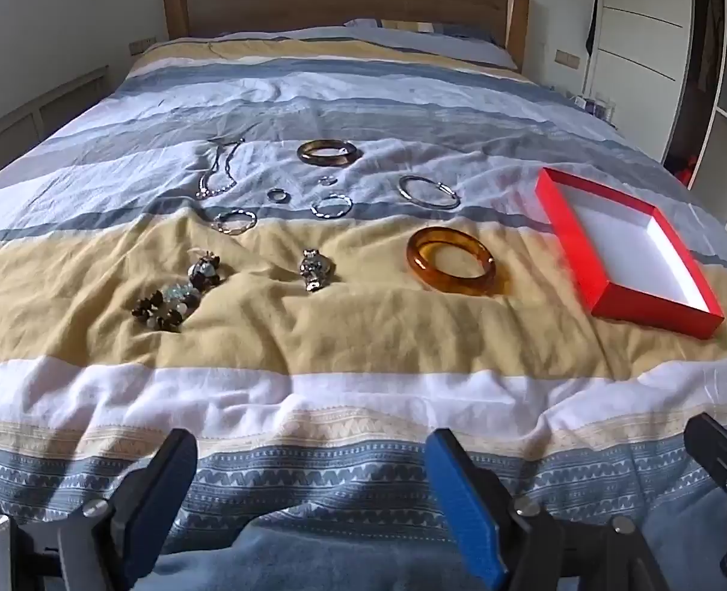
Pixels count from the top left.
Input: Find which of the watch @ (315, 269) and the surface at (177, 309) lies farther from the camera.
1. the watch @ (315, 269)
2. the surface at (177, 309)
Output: 1
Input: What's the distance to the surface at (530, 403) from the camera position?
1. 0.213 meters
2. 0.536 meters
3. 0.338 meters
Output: 1
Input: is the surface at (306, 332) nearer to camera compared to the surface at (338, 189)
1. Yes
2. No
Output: 1
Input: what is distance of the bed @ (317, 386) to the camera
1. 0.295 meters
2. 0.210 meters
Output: 2
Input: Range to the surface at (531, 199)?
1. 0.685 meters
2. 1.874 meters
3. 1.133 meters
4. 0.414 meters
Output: 4
